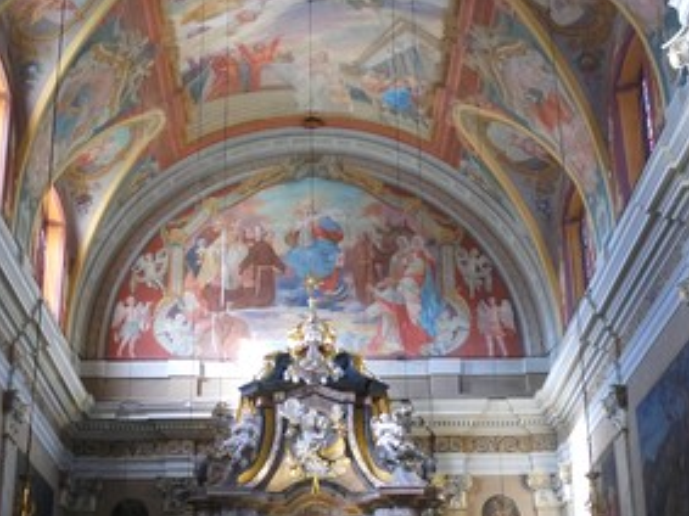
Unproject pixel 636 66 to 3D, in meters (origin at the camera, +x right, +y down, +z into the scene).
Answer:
(3.29, -2.15, 14.91)

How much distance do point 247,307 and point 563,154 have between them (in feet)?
20.6

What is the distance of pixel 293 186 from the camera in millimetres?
21292

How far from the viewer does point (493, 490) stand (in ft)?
64.7

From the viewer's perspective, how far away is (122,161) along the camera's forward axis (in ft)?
62.8

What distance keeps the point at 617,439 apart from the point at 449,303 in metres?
5.63

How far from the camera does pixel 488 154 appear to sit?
1921cm

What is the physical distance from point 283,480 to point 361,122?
6.01 m

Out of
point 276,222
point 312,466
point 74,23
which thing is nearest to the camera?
point 74,23

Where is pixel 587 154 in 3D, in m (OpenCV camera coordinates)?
(3.01, -1.28, 16.30)

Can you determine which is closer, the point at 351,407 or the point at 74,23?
the point at 74,23

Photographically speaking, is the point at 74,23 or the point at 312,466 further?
the point at 312,466

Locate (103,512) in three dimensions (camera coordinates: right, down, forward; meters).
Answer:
(-3.62, 3.82, 19.22)

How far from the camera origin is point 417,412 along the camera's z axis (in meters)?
19.9

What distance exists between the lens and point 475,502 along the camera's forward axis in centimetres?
1958

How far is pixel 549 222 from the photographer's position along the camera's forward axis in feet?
63.5

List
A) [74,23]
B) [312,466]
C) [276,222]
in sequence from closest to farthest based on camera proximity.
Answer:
1. [74,23]
2. [312,466]
3. [276,222]

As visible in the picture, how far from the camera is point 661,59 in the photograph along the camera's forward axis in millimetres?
13131

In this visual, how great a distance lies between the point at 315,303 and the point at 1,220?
6.97m

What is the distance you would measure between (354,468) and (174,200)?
564cm

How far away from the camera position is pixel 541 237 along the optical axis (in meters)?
19.4

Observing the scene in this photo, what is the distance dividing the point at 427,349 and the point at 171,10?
284 inches
